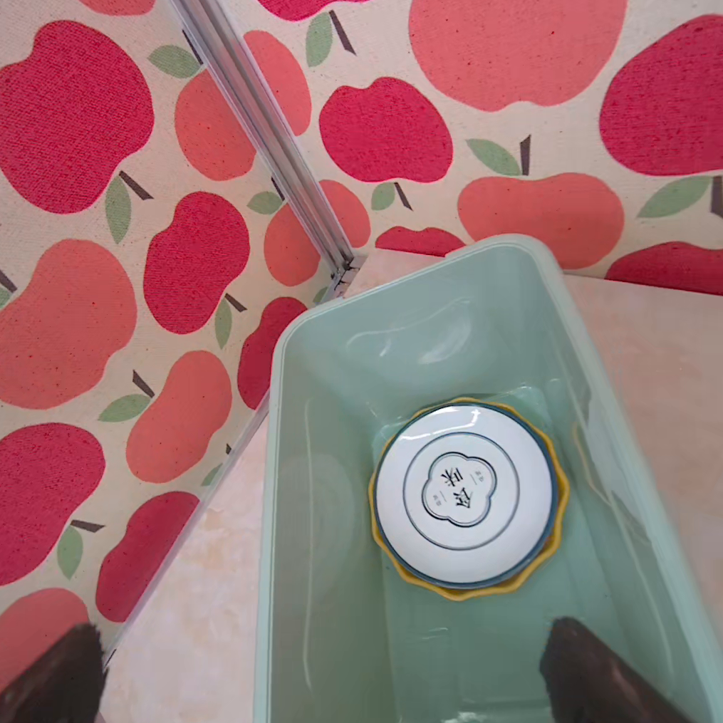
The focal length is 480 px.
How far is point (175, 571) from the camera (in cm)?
63.1
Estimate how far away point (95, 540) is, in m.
0.625
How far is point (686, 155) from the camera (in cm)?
42.6
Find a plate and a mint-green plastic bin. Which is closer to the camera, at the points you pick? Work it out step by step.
Plate: pixel (464, 484), depth ≈ 48.9 cm
Mint-green plastic bin: pixel (402, 715), depth ≈ 43.0 cm
Compare the depths: 43.0 < 48.9
Closer to the camera: mint-green plastic bin
